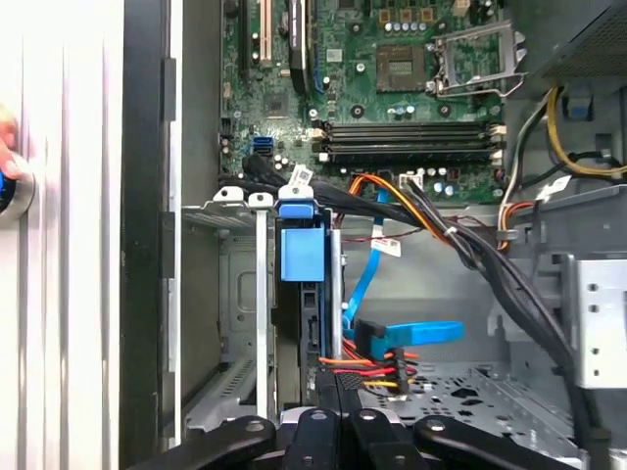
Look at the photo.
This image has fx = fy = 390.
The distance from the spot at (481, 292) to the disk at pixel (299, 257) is 22.1 cm.
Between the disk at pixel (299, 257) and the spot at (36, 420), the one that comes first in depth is the disk at pixel (299, 257).
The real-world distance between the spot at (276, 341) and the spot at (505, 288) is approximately 13.9 cm.
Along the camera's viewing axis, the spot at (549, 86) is 31.8 cm out.
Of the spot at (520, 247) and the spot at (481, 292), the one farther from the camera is the spot at (481, 292).
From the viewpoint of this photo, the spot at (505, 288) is 23.1 cm away.
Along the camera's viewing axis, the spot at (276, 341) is 19.7 cm out.
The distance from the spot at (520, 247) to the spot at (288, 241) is 19.6 cm.
